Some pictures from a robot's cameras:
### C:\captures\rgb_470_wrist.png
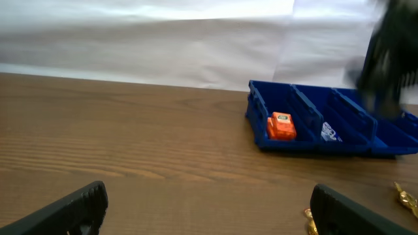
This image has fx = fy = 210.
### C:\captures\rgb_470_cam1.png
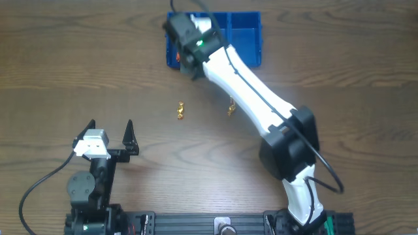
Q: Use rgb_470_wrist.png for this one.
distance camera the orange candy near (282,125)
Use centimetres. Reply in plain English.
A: Along the camera's viewing axis, the orange candy near (282,125) is 39.3 cm out.
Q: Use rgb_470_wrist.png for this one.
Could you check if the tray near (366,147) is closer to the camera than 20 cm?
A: no
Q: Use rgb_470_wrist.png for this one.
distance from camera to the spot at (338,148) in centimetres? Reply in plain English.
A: The spot at (338,148) is at a depth of 37.7 cm.
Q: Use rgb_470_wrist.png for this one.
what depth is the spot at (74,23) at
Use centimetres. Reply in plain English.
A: Along the camera's viewing axis, the spot at (74,23) is 53.3 cm out.
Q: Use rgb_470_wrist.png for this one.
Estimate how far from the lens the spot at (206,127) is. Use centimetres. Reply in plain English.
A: The spot at (206,127) is at a depth of 44.9 cm.
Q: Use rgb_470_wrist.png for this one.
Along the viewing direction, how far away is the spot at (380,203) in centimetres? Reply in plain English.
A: From where the picture was taken, the spot at (380,203) is about 31.2 cm away.
